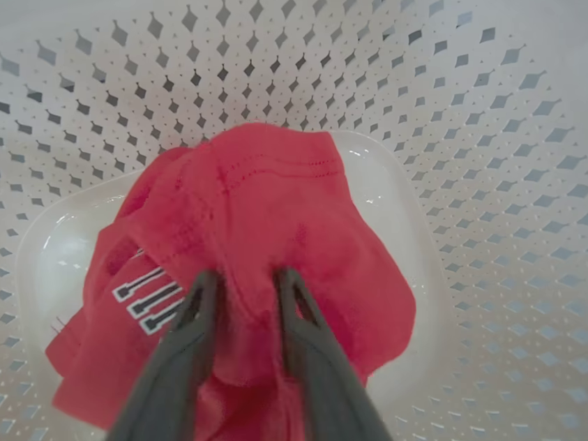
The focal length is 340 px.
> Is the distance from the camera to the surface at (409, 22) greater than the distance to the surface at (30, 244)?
No
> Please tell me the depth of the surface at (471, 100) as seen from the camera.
~13.9 centimeters
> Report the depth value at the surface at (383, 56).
~15.4 centimeters
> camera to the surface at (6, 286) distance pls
~17.6 centimeters
